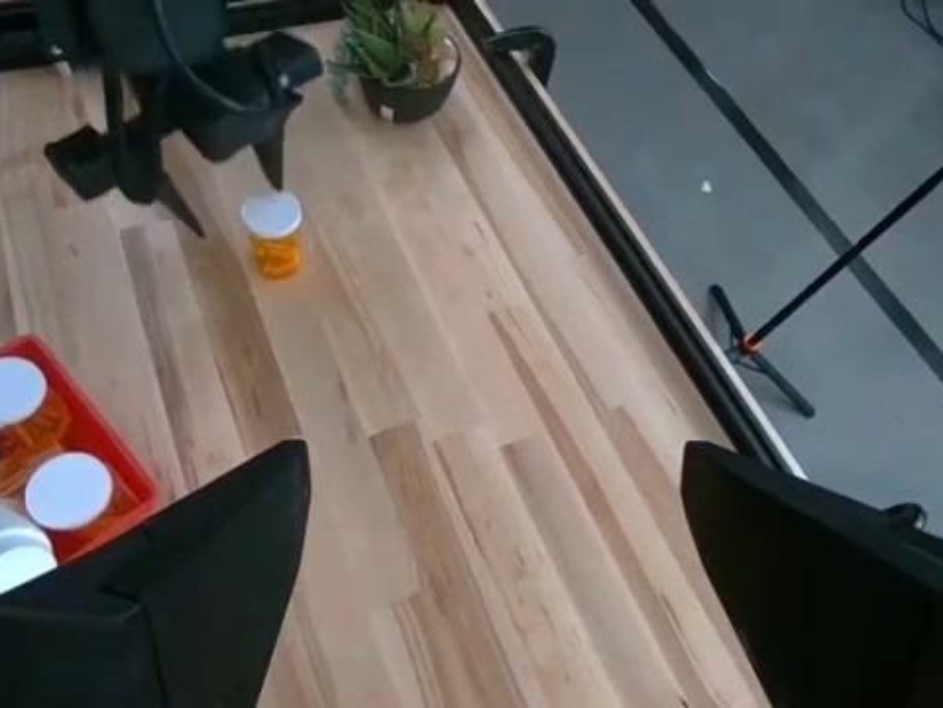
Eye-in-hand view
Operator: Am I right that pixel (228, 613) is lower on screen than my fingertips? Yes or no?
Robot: Yes.
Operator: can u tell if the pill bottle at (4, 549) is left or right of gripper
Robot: Left.
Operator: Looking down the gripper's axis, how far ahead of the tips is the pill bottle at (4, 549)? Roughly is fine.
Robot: 18 cm.
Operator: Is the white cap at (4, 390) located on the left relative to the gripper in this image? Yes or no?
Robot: Yes.
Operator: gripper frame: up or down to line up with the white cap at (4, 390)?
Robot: Down.
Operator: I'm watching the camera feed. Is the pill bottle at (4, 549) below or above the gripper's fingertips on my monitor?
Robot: Below.
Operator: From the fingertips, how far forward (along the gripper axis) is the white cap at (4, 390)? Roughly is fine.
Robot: 24 cm.
